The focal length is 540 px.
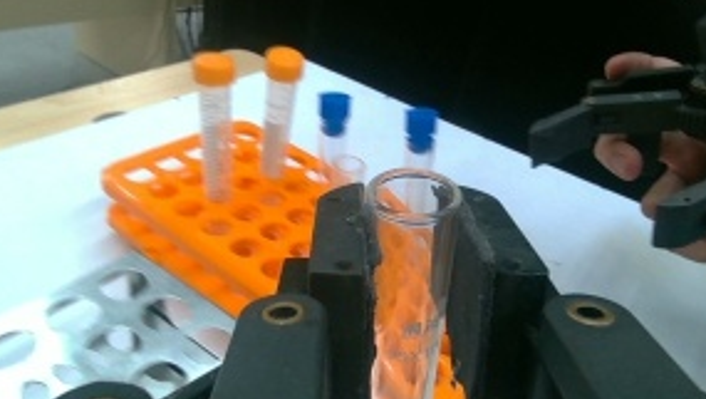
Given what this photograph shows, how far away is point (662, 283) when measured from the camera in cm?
40.3

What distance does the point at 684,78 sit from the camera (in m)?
0.301

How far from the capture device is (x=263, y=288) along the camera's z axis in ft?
0.853

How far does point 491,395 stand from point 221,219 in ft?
0.779

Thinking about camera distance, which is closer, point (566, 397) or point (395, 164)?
point (566, 397)

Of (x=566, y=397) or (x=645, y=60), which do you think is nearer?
(x=566, y=397)

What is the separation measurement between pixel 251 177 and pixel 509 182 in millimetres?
257

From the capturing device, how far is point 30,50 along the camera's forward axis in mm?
2123

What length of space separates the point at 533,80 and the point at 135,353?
1.060 metres

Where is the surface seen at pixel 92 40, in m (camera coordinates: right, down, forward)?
(-0.996, -0.605, 2.072)

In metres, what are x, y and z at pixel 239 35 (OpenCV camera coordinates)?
(-0.310, -0.443, 1.480)

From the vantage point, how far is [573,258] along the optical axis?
16.30 inches

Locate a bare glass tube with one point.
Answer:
[407,298]

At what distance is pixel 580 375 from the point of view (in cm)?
6.1

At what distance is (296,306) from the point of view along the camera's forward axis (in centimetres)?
7.4

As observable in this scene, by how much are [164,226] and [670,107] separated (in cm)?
27.8

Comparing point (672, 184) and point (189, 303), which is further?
point (672, 184)

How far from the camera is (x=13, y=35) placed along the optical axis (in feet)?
7.184
